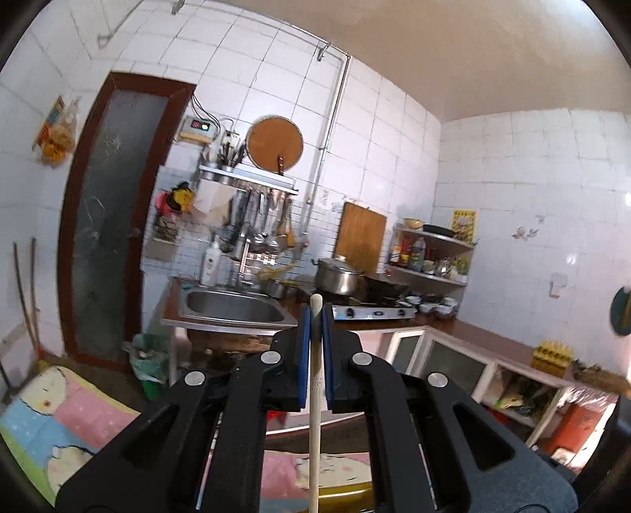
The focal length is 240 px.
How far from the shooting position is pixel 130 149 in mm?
989

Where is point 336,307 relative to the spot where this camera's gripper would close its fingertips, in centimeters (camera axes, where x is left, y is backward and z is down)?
(-10.4, -103.0, 23.5)

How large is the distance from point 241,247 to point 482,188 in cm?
201.7

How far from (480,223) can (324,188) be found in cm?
138.2

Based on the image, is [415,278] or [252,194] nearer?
[252,194]

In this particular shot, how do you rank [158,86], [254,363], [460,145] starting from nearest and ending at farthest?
1. [254,363]
2. [158,86]
3. [460,145]

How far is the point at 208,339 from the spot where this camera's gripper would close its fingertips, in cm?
93.2

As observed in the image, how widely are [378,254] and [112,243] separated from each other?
184.6 cm

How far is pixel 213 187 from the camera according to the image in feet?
3.665

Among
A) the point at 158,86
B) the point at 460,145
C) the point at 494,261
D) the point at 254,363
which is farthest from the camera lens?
the point at 460,145

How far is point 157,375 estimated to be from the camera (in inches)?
33.10

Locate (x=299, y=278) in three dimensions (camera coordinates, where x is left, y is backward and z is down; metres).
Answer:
(0.100, -1.553, 0.169)

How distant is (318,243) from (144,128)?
1323 mm

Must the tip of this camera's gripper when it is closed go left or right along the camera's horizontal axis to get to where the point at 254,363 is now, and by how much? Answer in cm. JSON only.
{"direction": "left", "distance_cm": 2.0}

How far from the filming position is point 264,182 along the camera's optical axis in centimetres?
132.6

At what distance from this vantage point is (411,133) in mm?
1958

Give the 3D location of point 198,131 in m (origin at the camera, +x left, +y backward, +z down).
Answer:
(0.646, -1.114, -0.661)

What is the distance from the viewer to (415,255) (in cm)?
187.3

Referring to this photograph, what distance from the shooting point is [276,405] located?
0.062 m

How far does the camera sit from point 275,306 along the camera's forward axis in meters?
1.219

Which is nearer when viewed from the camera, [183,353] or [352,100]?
[183,353]

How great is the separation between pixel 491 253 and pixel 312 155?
159.2 cm

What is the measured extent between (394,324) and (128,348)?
148.8cm

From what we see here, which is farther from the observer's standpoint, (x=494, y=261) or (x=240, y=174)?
(x=494, y=261)

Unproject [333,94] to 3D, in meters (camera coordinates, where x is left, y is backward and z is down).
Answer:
(-0.128, -1.516, -1.140)

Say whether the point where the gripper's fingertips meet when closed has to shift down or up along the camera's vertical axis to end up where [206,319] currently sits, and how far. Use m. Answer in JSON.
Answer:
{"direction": "down", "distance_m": 0.221}

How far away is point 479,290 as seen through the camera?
1.650 m
